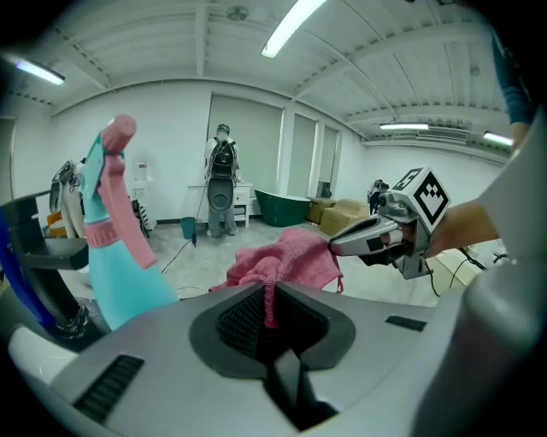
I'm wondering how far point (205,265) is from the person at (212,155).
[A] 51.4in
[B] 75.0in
[A] 51.4in
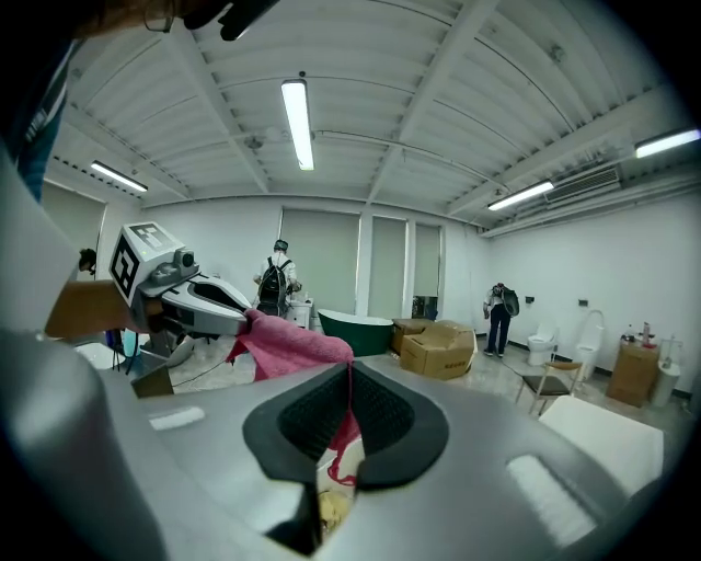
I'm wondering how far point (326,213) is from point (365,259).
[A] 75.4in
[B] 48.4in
[B] 48.4in
